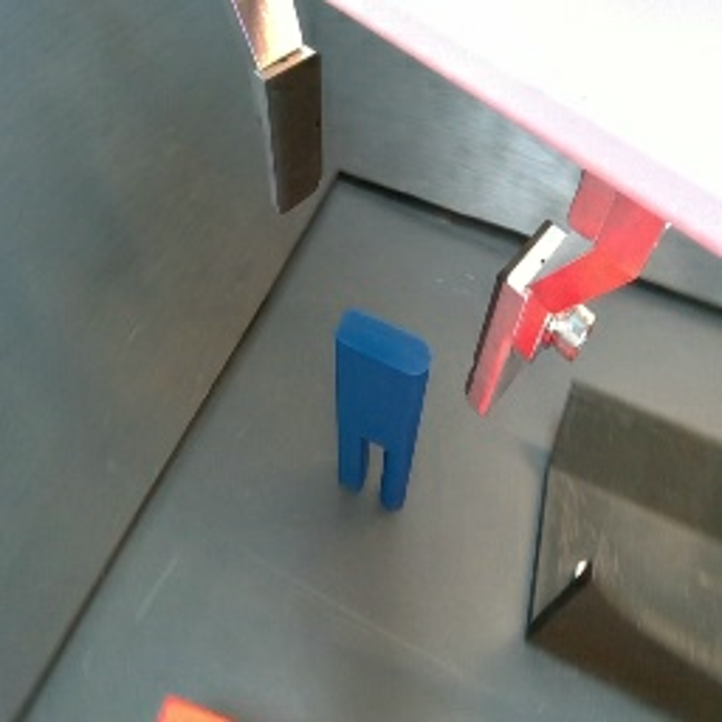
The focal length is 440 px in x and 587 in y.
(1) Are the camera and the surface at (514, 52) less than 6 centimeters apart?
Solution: no
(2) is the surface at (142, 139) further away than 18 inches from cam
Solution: no
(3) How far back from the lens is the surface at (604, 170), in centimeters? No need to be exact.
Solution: ~7 centimeters
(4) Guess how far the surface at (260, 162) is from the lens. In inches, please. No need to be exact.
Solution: ~13 inches
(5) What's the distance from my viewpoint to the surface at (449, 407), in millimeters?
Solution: ~286 millimeters
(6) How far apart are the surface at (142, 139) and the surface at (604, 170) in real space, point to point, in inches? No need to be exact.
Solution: ~11 inches
